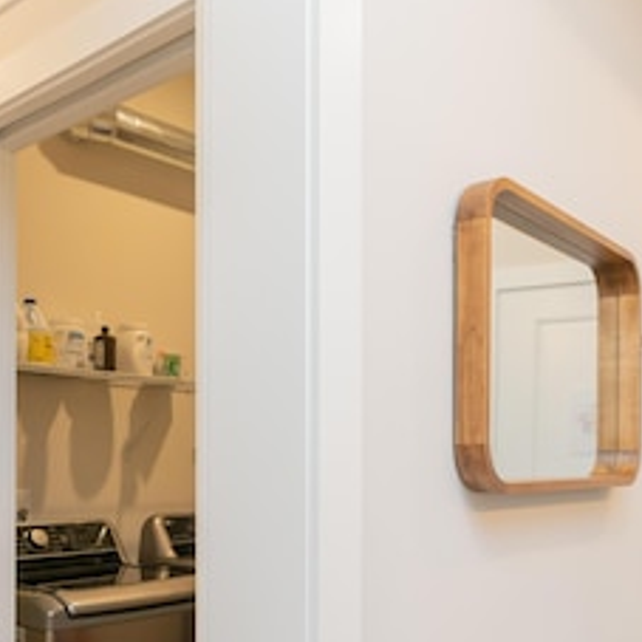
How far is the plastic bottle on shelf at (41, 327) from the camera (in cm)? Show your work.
Endpoints: (34, 298), (37, 364)
Real span ≈ 21.1 cm
Span in the image = √((37 - 34)² + (364 - 298)²) = 66 px
Focal length ≈ 850 px
Depth = focal length × real span / span in the image = 850 × 21.1 / 66 = 271.7 cm
